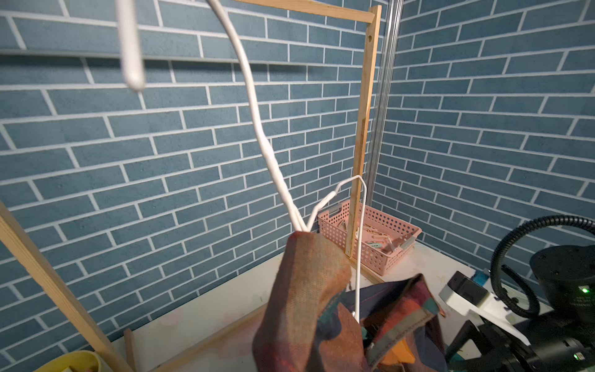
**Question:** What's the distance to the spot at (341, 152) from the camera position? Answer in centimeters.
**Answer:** 76.8 centimeters

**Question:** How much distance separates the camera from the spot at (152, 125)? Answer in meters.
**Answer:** 0.411 meters

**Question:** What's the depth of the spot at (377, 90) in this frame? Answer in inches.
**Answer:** 29.8 inches

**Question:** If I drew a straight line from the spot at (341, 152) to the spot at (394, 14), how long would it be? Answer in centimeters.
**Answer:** 42.3 centimeters

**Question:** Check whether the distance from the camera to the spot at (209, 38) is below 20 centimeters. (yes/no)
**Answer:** no

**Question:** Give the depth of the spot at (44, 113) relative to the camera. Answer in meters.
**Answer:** 0.327 meters

